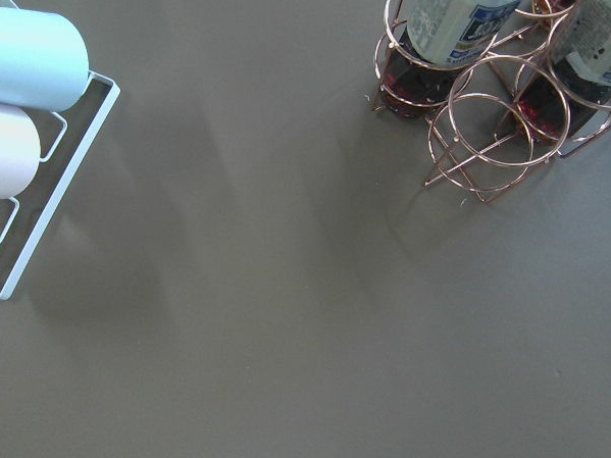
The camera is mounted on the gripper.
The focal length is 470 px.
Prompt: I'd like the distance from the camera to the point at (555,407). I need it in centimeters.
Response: 40.6 cm

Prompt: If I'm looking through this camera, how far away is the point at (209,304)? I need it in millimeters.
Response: 425 mm

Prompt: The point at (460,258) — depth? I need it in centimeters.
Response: 43.5 cm

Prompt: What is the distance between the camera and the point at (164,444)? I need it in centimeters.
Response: 39.9 cm

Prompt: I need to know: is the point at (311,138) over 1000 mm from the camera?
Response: nope

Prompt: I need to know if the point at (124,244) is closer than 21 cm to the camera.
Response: nope

